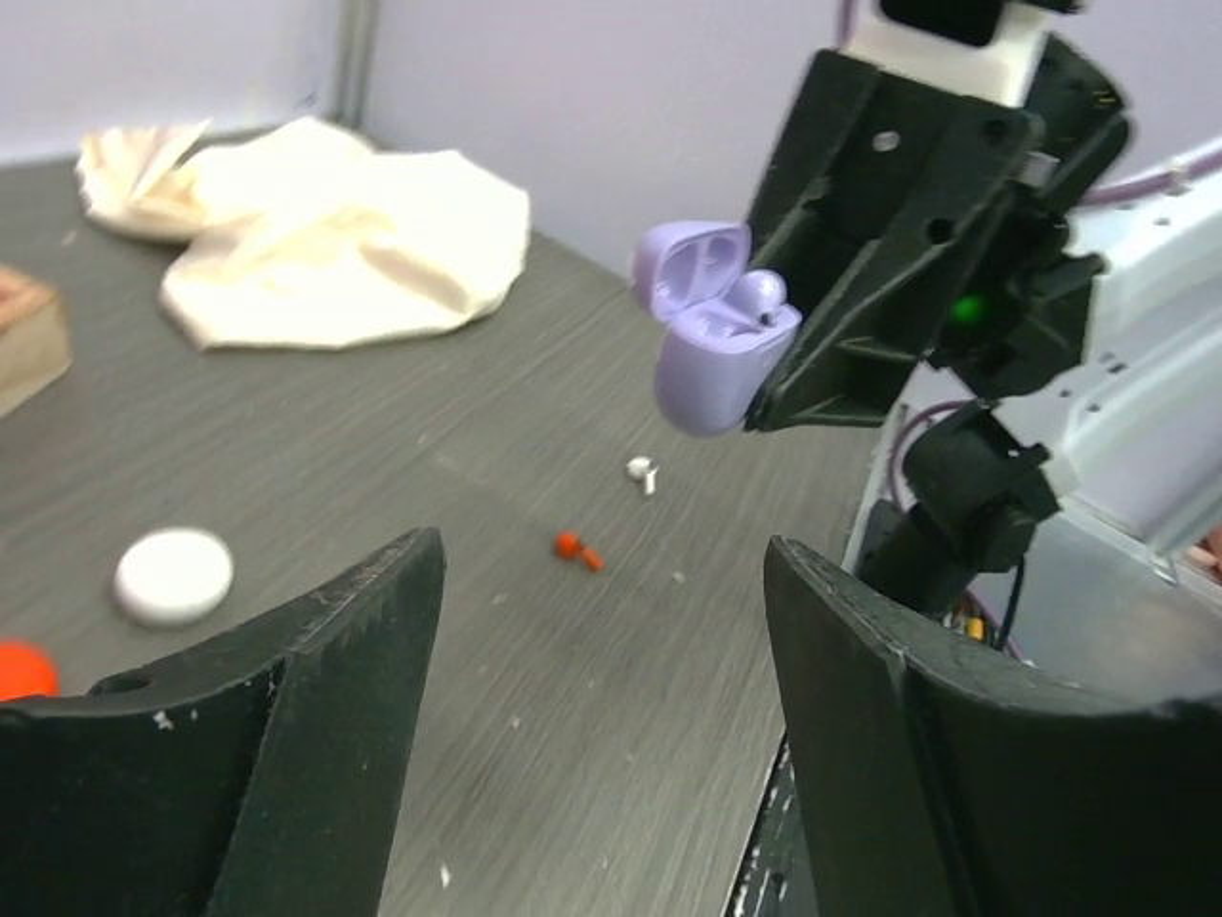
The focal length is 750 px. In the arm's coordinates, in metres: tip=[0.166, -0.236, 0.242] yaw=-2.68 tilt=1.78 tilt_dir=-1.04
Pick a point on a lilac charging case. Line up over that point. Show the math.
Lilac charging case: at (728, 316)
Where the gripper would land: below the image
Gap right in the image ≈ 0.022 m
Gap up in the image ≈ 0.055 m
Image right, in the arm's axes = (cos(yaw), sin(yaw)) = (cos(-2.68), sin(-2.68)) = (-0.895, -0.445)
Image up, in the arm's axes = (-sin(yaw), cos(yaw)) = (0.445, -0.895)
Move = gap right × image right + gap up × image up = 0.022 × (-0.895, -0.445) + 0.055 × (0.445, -0.895) = (0.005, -0.059) m
Goal = tip + move = (0.166, -0.236) + (0.005, -0.059) = (0.171, -0.295) m
Distance to move = √(0.005² + (-0.059)²) = 0.059 m
Lined up before moving (within 0.02 m)? 0.059 ≥ 0.02, so no
